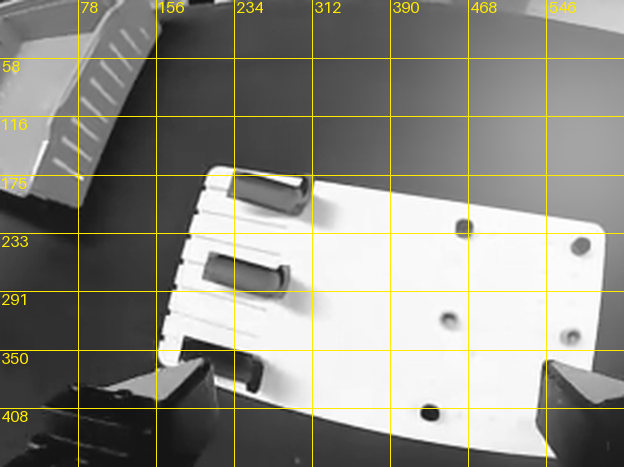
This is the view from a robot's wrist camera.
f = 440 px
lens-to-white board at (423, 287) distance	28 cm
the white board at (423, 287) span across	16 cm
